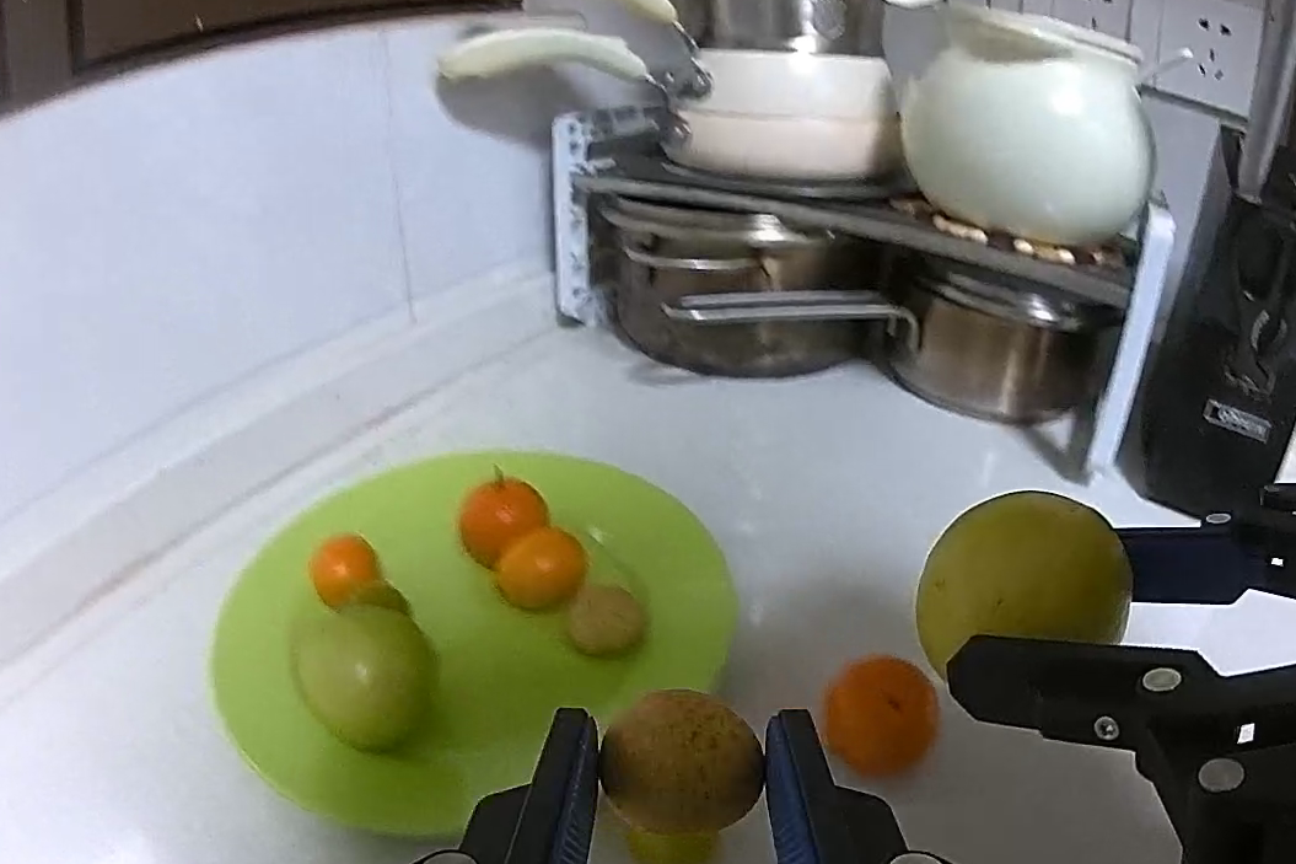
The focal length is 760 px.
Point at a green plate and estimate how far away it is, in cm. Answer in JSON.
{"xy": [507, 666], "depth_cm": 28.9}
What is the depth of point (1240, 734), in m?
0.092
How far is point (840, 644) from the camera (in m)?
0.309
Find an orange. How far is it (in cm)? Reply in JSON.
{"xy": [883, 710], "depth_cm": 23.9}
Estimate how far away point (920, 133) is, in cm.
36.5
